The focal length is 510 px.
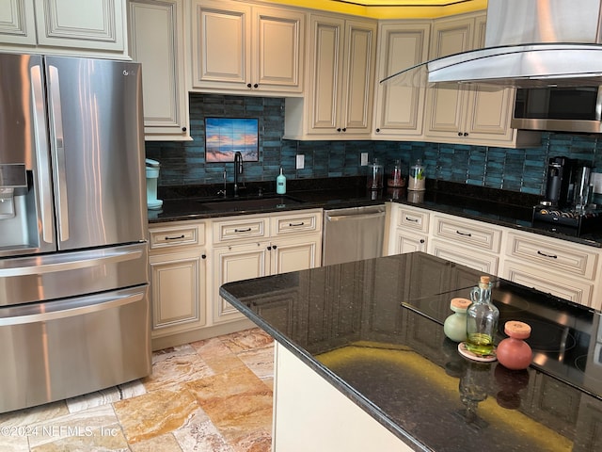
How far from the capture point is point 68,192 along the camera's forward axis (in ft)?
8.14

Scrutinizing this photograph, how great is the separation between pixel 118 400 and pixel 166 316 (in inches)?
25.0

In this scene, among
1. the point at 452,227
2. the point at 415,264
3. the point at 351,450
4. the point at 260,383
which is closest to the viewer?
the point at 351,450

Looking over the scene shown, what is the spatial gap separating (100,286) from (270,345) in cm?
128

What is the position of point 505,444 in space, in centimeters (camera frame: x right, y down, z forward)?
(41, 44, 103)

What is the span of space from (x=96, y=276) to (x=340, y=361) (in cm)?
176

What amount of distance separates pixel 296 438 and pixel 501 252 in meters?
2.16

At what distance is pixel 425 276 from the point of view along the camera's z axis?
2045 mm

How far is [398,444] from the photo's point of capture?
124 centimetres

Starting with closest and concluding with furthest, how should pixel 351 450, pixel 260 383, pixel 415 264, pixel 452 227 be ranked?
pixel 351 450 < pixel 415 264 < pixel 260 383 < pixel 452 227

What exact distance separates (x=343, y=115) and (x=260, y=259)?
53.1 inches

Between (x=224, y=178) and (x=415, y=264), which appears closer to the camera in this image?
(x=415, y=264)

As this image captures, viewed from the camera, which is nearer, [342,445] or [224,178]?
[342,445]

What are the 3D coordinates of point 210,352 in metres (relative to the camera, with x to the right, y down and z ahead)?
(-0.60, 0.83, 3.34)

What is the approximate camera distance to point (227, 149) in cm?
389

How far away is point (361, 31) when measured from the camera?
3.95 meters

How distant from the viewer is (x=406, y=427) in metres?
1.08

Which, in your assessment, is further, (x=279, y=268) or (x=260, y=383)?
(x=279, y=268)

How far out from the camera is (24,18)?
8.01ft

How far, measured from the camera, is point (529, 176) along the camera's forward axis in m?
3.76

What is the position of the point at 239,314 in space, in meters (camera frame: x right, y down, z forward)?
(-0.44, 0.62, 3.60)

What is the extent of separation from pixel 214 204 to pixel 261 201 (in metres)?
0.40

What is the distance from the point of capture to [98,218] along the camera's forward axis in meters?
2.59
